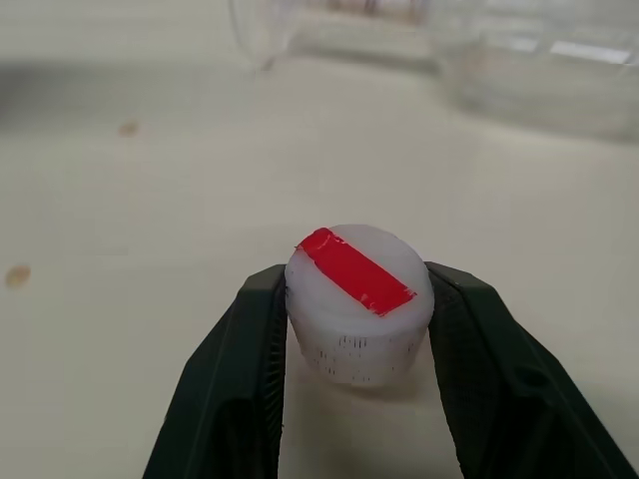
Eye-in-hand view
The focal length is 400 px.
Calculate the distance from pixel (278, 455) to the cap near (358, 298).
About 3.3 cm.
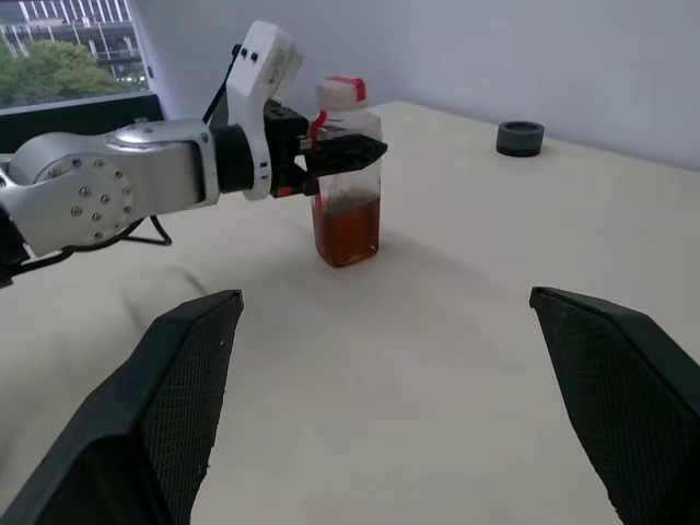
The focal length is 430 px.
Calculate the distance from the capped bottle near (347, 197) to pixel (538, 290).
About 27.7 cm.
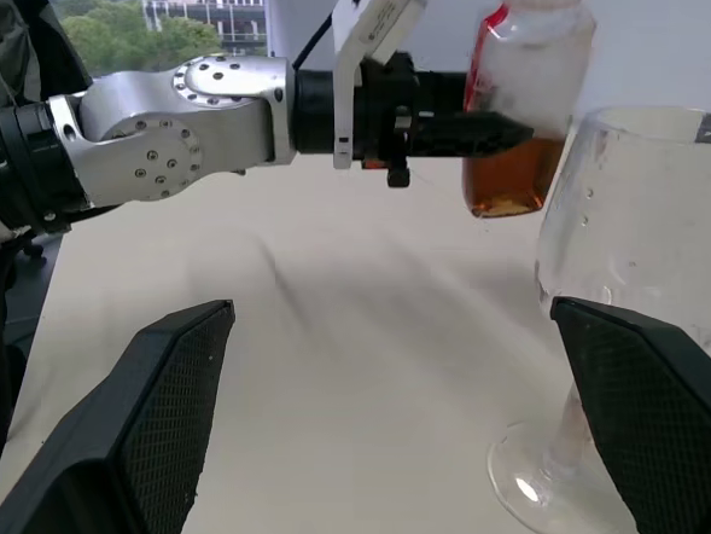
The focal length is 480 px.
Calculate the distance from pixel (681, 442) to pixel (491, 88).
About 24.0 cm.
